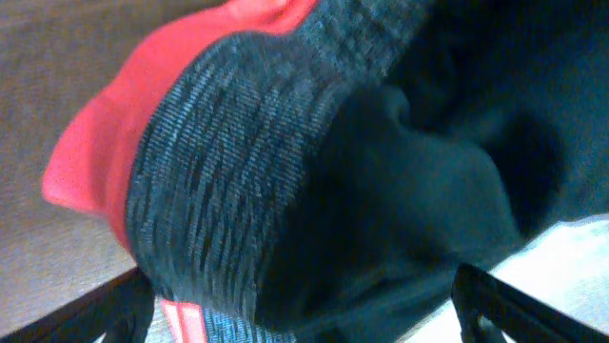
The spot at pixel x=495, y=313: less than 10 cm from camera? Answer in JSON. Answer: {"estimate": true}
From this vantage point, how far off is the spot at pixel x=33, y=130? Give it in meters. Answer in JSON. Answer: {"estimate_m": 0.116}
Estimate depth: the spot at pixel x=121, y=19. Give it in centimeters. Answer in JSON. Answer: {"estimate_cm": 11.6}
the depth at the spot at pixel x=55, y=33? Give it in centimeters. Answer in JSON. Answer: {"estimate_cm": 11.3}
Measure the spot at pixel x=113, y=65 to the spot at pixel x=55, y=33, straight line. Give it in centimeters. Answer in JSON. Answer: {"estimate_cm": 2.1}
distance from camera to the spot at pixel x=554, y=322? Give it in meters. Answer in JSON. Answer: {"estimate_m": 0.060}
